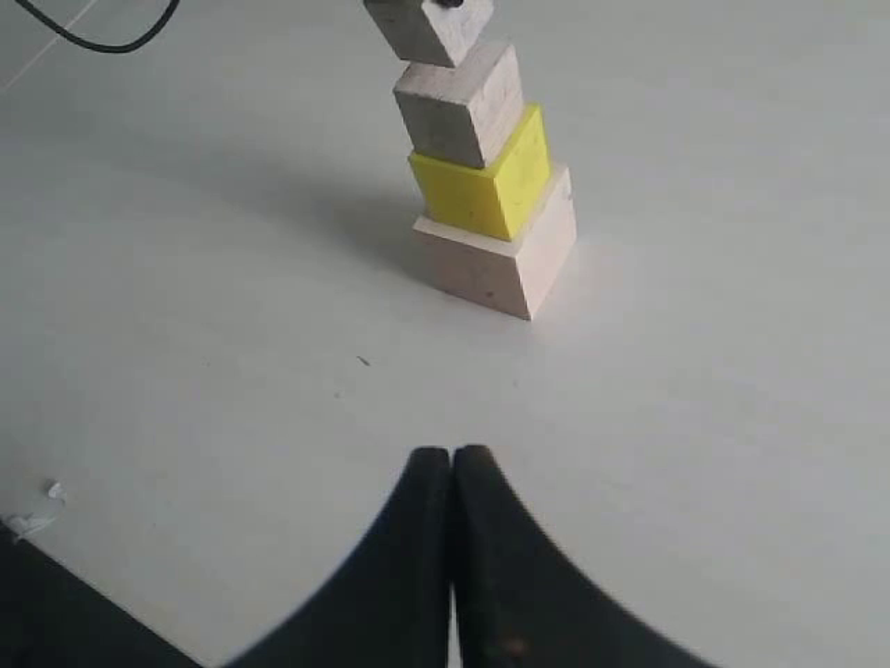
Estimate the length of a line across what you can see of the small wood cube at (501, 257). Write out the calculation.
Actual size ≈ 11.0 cm
Opposite edges: (435, 283), (574, 230)
Size in the image = √((574 - 435)² + (283 - 230)²) = 149 px
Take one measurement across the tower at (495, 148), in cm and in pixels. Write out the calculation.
Actual size ≈ 8.4 cm
Opposite edges: (412, 167), (545, 138)
Size in the image = √((545 - 412)² + (167 - 138)²) = 136 px
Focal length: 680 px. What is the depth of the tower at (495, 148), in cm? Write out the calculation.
Distance = focal length · actual size / size in the image = 680 · 8.4 / 136 = 42.0 cm
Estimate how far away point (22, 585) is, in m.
0.48
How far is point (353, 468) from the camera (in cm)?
46.6
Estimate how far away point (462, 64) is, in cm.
36.5
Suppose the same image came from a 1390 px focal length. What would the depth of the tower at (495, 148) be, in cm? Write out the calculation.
Distance = focal length · actual size / size in the image = 1390 · 8.4 / 136 = 85.9 cm
